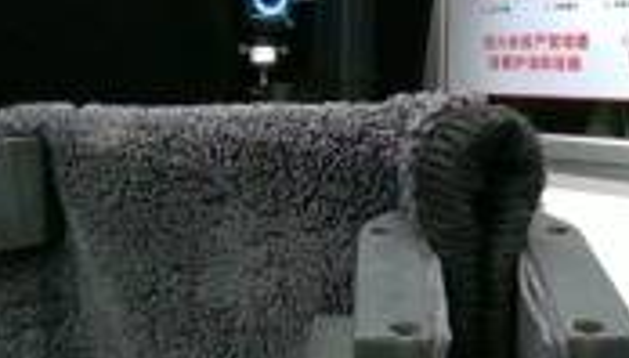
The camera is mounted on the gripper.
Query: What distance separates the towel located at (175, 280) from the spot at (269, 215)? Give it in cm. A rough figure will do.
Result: 4 centimeters.
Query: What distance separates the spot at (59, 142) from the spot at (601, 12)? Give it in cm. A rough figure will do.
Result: 125 centimeters.
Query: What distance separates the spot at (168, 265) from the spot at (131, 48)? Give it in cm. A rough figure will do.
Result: 112 centimeters.
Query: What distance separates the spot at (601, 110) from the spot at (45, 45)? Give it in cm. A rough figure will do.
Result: 88 centimeters.
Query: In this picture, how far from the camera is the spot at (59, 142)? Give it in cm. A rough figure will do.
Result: 18 centimeters.
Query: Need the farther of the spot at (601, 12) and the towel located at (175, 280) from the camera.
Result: The spot at (601, 12).
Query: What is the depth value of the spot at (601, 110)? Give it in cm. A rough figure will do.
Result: 130 centimeters.
